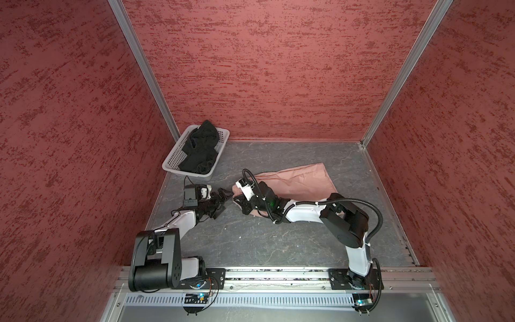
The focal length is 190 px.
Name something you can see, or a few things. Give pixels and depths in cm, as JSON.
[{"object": "black shorts in basket", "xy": [203, 139], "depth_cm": 110.8}, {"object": "white perforated plastic basket", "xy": [223, 134], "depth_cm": 116.3}]
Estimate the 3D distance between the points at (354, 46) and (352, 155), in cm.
59.4
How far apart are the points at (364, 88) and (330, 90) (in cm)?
17.3
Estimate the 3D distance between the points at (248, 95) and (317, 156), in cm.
53.5
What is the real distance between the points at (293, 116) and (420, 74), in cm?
59.0
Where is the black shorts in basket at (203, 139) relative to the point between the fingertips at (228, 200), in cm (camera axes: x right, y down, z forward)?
-17.8, -30.5, 19.8
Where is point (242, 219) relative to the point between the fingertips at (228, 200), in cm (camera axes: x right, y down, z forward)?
6.4, 9.1, 0.2
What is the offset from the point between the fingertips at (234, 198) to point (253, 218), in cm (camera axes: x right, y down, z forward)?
8.3, 10.3, 4.6
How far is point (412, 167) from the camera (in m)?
0.88
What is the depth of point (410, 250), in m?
0.88
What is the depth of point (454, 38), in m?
0.69
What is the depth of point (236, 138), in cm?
126.4
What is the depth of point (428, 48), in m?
0.81
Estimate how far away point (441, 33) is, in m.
0.75
